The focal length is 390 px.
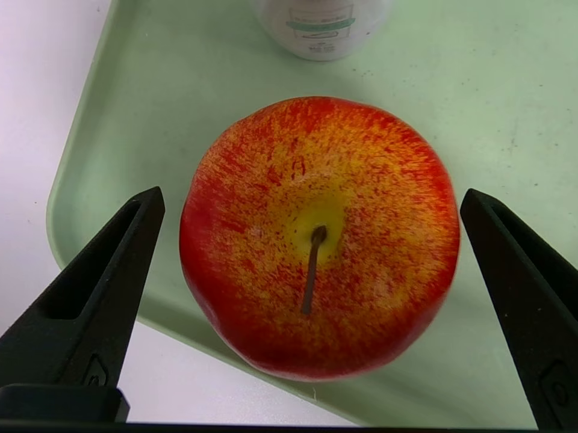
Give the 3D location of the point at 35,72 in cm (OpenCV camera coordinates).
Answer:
(-11.1, -6.3, 16.7)

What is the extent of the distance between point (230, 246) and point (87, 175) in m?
0.106

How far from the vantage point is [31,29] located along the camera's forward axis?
16.6cm

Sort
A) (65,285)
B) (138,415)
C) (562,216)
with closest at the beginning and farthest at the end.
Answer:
1. (65,285)
2. (562,216)
3. (138,415)

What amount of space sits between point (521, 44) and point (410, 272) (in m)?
0.113

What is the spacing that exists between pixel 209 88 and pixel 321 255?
99 mm

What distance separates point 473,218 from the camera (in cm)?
12.2

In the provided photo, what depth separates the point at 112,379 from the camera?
87 mm

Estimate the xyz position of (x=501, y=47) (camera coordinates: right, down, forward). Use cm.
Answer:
(8.0, -6.4, 15.0)

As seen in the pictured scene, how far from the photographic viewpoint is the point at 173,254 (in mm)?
168

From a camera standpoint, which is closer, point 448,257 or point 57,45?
point 448,257

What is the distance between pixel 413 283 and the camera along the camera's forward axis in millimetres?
93

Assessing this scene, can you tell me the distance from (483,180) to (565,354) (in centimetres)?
8.8

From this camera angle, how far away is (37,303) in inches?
3.09

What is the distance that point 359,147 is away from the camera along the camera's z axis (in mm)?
94

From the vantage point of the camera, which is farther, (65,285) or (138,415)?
(138,415)

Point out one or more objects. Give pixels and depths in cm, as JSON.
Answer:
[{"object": "apple", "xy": [319, 238], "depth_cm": 9.3}]

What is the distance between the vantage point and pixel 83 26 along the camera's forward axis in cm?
16.4
